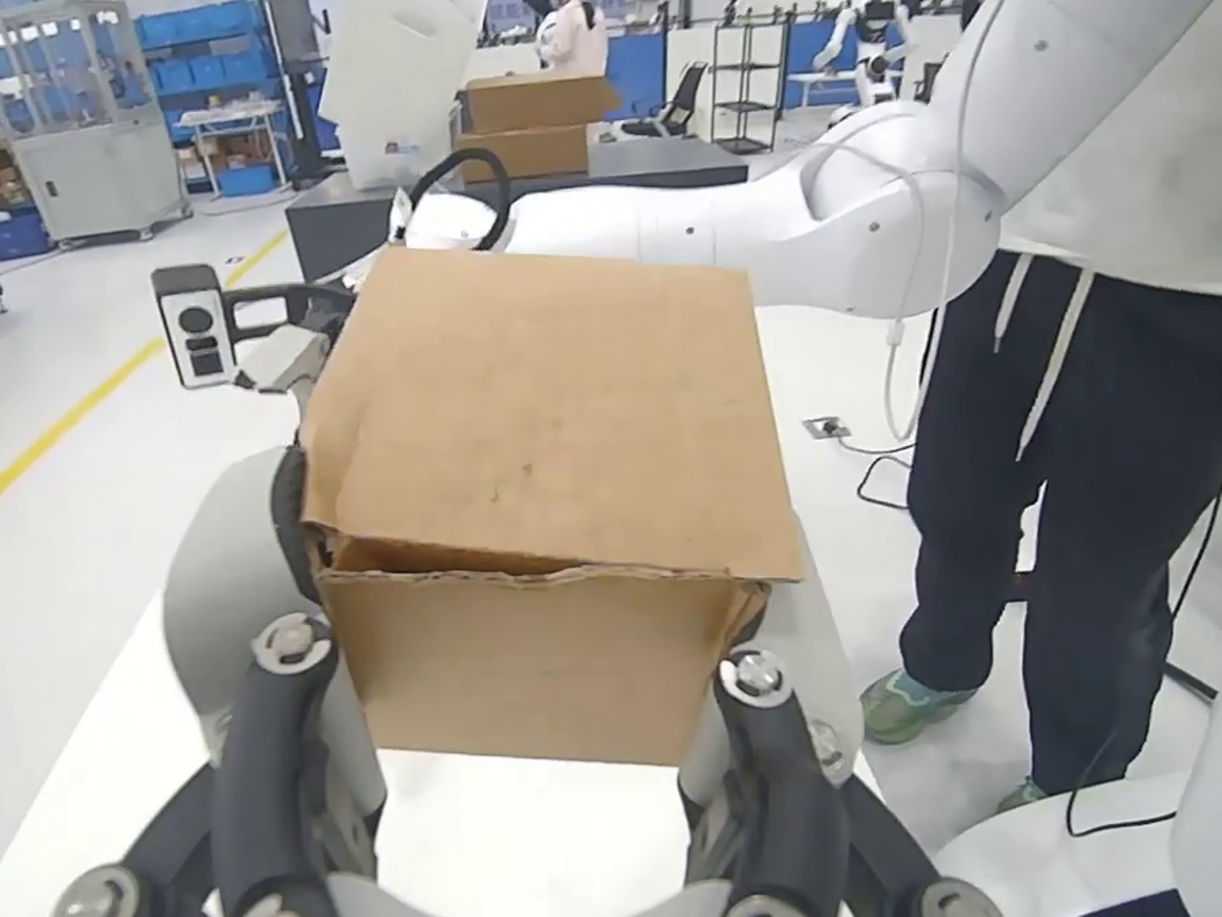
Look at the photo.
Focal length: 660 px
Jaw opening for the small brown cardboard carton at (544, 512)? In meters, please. 0.076
